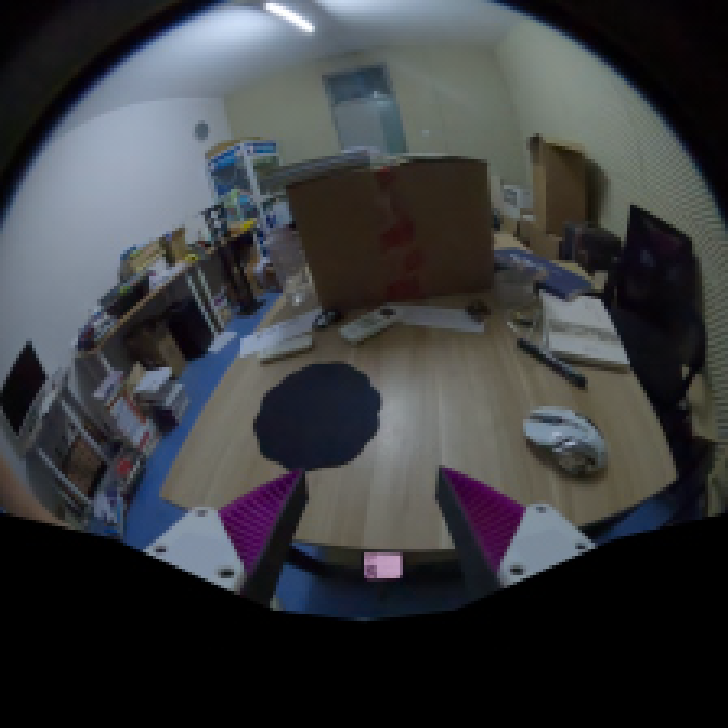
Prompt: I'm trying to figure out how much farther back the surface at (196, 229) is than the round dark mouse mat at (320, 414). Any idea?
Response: 218.0 centimetres.

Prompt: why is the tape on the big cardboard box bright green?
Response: it isn't green, it's red

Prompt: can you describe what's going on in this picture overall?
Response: it's a fisheye view of a cluttered office, with a gripper's two jaws reaching in over a wooden desk. the desk has a big cardboard box, a computer mouse, a dark round mat, papers and a few other bits on it. shelves and more piles of stuff line the room behind.

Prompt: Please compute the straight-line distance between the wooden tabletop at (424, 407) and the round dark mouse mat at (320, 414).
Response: 15.2 centimetres.

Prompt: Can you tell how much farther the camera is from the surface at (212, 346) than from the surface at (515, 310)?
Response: 165.6 centimetres.

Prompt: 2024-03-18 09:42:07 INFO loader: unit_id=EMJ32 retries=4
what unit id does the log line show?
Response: the log line shows the unit id EMJ32.

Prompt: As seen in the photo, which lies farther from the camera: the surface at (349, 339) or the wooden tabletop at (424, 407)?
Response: The surface at (349, 339).

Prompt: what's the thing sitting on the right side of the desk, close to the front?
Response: a computer mouse

